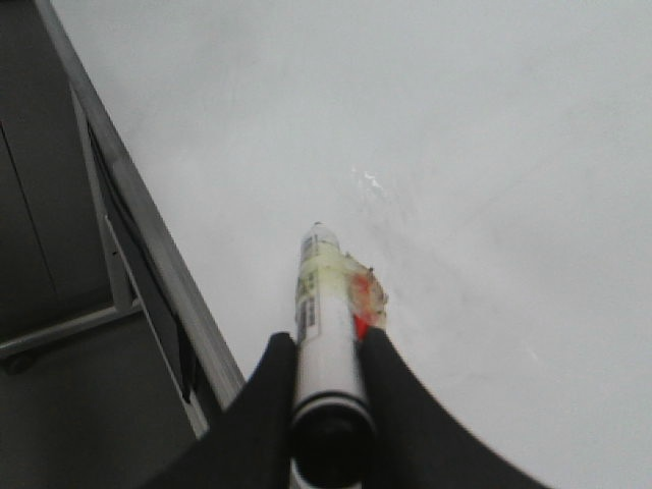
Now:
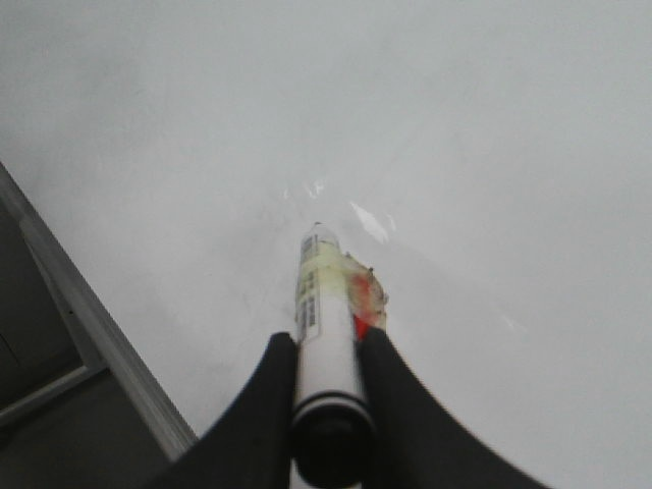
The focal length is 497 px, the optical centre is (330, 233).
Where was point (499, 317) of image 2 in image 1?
[603, 361]
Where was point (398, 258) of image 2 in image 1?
[503, 279]
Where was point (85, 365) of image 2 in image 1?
[115, 306]
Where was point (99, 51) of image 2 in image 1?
[219, 15]
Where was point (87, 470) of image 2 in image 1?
[98, 405]
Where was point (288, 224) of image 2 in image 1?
[389, 222]
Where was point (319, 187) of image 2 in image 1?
[428, 193]
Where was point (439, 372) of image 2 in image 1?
[527, 401]
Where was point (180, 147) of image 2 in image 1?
[289, 125]
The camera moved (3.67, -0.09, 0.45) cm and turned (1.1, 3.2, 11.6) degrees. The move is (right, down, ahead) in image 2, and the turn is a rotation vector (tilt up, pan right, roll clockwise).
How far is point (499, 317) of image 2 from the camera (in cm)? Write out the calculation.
Match in image 1: (603, 361)
Lens distortion: small
Corrected for the turn = (603, 361) rotated by (-1.1, -3.2, -11.6) degrees = (589, 314)
Parallax in x = 589 - 499 = 90 px
Pixels from centre = 589 - 330 = 259 px
Depth = (focal length * move right - pixels from centre * move ahead) / parallax = (497 * 3.67 - 259 * 0.45) / 90 = (1823.99 - 116.55) / 90 = 1707.44 / 90 = 19.0 cm
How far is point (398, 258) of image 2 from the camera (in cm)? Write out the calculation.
Match in image 1: (503, 279)
Lens distortion: small
Corrected for the turn = (503, 279) rotated by (-1.1, -3.2, -11.6) degrees = (479, 255)
Parallax in x = 479 - 398 = 81 px
Pixels from centre = 479 - 330 = 149 px
Depth = (focal length * move right - pixels from centre * move ahead) / parallax = (497 * 3.67 - 149 * 0.45) / 81 = (1823.99 - 67.05) / 81 = 1756.94 / 81 = 21.7 cm
